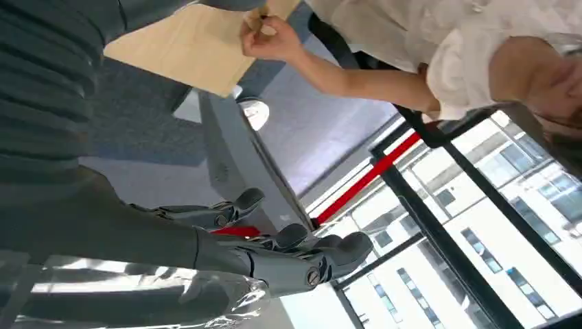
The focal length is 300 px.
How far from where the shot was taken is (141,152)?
5.950 ft

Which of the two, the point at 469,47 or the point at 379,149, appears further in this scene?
the point at 379,149

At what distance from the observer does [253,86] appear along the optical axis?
6.144 feet

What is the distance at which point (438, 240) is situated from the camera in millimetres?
3072

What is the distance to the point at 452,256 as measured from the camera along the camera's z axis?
2.97 m

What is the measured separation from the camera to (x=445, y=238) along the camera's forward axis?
9.977ft

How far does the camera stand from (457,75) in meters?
0.60

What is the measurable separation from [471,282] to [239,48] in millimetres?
3216

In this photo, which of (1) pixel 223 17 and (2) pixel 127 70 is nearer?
(1) pixel 223 17

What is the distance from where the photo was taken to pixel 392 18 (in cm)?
72.5

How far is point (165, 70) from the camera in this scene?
0.56 metres

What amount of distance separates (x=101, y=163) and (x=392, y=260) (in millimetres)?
3145

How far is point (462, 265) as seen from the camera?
291.3 cm

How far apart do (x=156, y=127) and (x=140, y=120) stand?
114 millimetres

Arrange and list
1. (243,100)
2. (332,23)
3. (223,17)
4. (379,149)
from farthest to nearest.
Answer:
(379,149), (243,100), (332,23), (223,17)

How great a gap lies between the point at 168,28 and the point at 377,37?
0.53 metres

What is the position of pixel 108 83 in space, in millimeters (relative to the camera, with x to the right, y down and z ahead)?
(-844, -385, 1355)

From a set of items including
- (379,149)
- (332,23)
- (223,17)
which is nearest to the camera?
(223,17)

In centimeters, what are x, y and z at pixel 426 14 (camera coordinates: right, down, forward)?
(29.1, -32.8, 63.4)

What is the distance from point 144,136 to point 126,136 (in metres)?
0.10

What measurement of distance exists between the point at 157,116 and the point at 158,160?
1.327 ft

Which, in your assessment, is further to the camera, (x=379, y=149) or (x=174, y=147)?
(x=379, y=149)

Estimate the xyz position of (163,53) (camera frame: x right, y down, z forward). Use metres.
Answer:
(-0.231, -0.204, 0.531)
